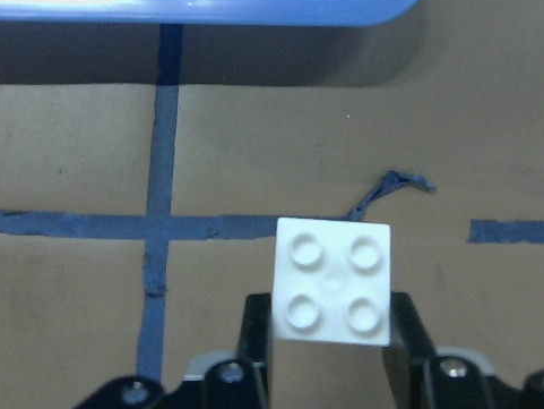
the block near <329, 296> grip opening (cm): 3.1
